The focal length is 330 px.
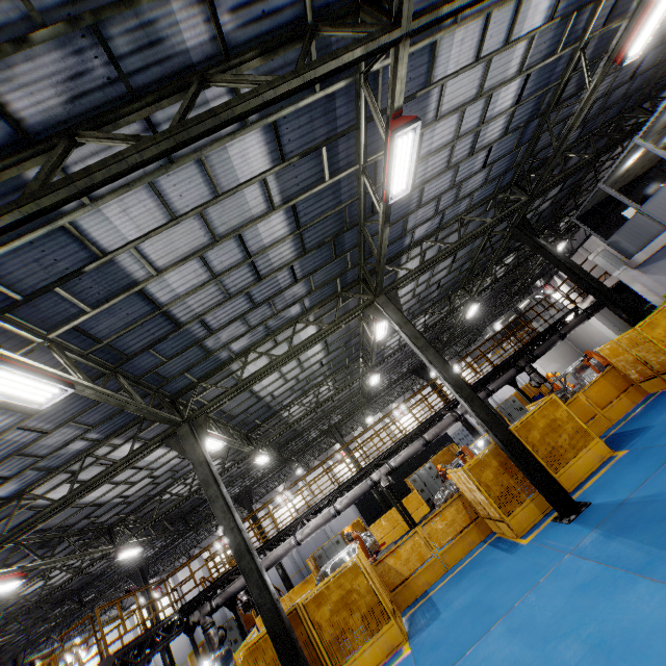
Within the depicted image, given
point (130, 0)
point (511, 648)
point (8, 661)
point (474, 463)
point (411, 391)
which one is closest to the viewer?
point (130, 0)

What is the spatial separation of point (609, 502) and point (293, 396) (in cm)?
1331

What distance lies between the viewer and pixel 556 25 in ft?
27.3

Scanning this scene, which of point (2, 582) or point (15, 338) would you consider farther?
point (2, 582)

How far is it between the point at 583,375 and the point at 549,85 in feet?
51.9

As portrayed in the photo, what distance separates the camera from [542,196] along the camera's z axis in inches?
663

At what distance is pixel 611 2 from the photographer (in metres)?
8.88

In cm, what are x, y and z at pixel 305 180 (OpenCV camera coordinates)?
(-61, -338, 738)

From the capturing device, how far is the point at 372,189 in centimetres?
805

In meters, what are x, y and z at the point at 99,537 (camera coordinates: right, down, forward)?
(-11.62, 10.17, 16.56)

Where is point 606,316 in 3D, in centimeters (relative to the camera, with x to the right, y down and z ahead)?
(1789, -106, 2181)

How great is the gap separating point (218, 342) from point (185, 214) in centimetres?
464

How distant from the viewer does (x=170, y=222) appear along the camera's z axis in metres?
6.20

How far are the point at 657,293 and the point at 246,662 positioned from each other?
781 inches

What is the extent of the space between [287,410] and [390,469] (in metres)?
6.75

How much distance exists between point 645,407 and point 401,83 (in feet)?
43.5

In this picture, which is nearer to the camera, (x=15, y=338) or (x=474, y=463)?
(x=15, y=338)

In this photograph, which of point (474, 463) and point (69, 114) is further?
point (474, 463)

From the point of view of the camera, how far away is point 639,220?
44.3 ft

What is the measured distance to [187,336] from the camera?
9.04 metres

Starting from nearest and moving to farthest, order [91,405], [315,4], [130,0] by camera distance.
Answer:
[130,0]
[315,4]
[91,405]

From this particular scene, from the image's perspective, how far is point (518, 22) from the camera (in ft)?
24.7

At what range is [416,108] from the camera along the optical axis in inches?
303
